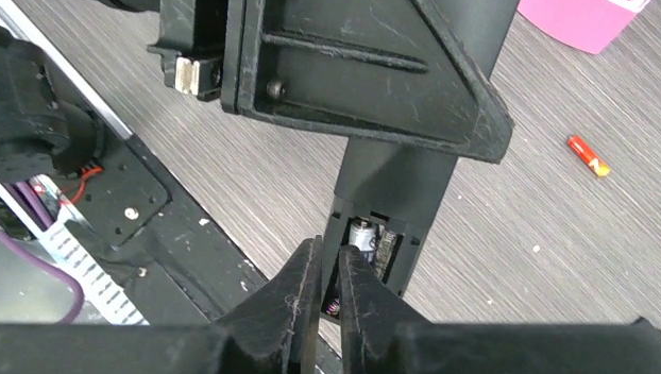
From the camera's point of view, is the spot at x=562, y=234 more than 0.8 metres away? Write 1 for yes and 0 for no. 0
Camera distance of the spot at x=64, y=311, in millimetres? 405
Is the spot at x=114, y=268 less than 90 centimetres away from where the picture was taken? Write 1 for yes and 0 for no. 1
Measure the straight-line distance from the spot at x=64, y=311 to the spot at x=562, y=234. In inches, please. 17.6
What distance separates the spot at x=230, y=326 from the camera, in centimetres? 7.9
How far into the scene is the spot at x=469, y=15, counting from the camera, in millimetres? 138
